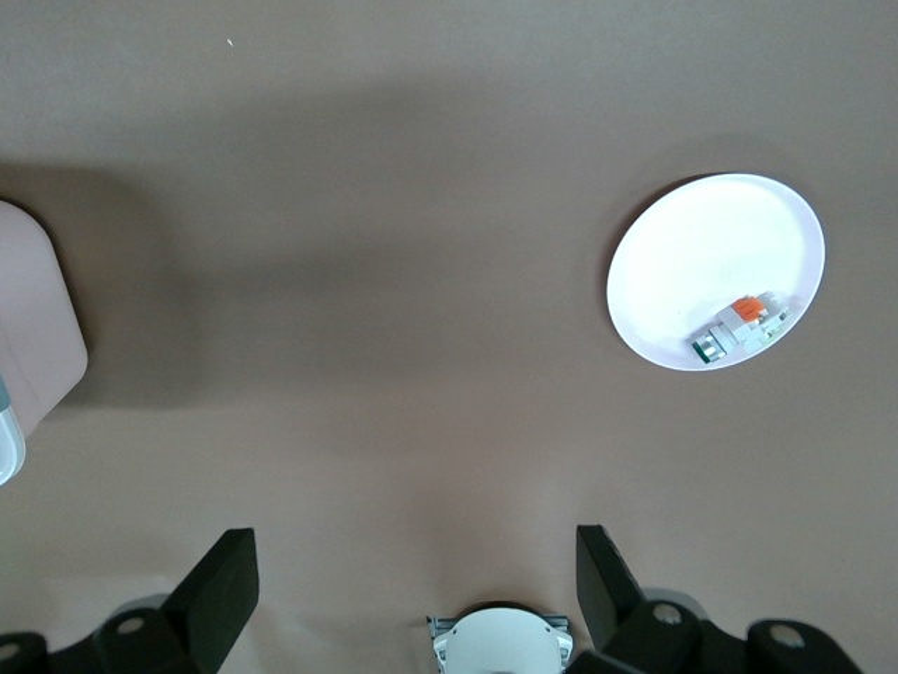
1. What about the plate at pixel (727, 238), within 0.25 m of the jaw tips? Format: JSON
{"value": false}
